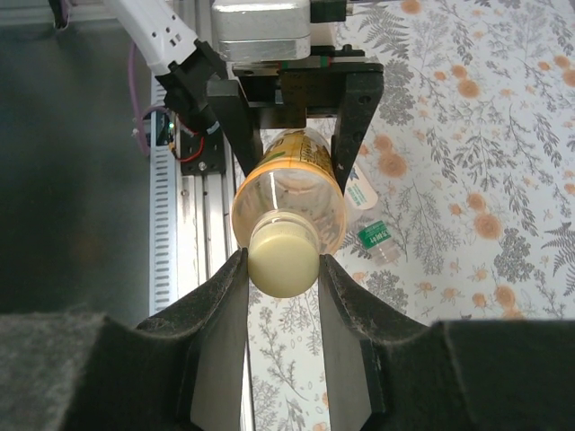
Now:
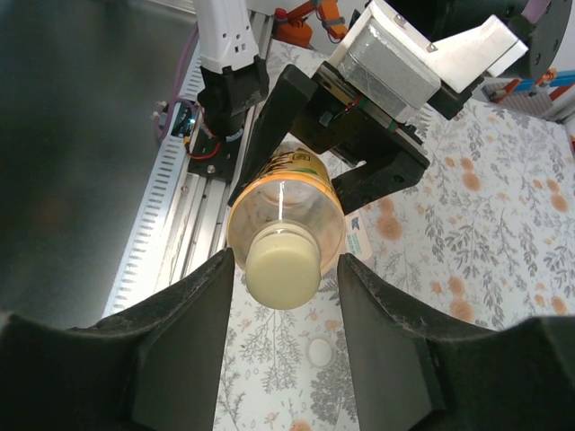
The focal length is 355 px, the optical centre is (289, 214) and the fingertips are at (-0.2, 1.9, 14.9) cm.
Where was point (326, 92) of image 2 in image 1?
[254, 77]
